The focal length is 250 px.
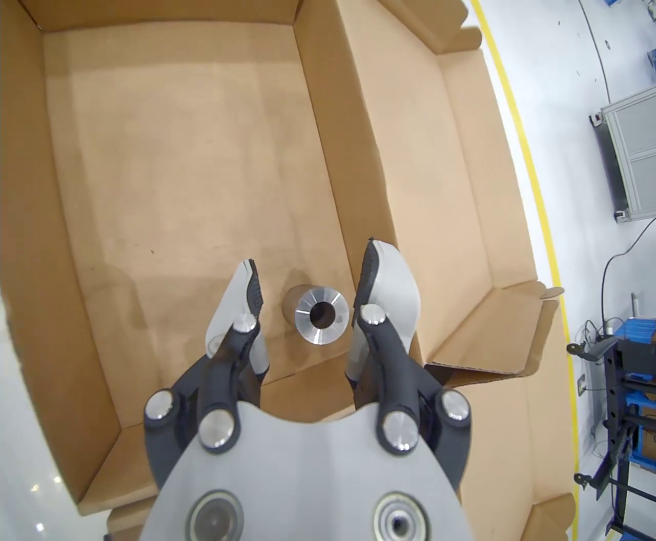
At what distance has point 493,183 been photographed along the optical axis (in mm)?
303

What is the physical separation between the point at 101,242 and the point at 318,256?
0.526 feet

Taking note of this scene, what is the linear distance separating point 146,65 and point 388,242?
23.1cm

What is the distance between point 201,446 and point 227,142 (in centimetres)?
20.6

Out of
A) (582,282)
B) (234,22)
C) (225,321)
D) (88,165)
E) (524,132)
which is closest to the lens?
(225,321)

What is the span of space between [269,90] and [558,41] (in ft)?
10.30

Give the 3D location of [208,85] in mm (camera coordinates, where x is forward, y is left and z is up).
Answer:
(195, 89, 144)

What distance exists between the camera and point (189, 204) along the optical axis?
0.616 ft

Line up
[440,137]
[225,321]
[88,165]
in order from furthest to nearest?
1. [440,137]
2. [88,165]
3. [225,321]

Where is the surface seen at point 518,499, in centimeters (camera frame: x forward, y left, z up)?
(26.5, -25.0, -29.6)

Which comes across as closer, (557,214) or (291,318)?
(291,318)

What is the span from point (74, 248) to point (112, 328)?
0.06 metres

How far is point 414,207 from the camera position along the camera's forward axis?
18.5 cm

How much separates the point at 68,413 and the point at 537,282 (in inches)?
18.01

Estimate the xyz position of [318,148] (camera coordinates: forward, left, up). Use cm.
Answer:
(22.2, 0.0, 10.3)

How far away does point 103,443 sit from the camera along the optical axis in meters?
0.14

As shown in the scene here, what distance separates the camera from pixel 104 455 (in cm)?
13.9

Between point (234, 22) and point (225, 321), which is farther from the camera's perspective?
point (234, 22)

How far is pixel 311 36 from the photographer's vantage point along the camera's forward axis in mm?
198

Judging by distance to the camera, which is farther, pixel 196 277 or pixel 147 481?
pixel 196 277

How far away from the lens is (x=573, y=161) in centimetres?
166.6

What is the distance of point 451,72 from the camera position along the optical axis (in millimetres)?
297

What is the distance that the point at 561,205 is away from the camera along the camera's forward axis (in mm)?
1532
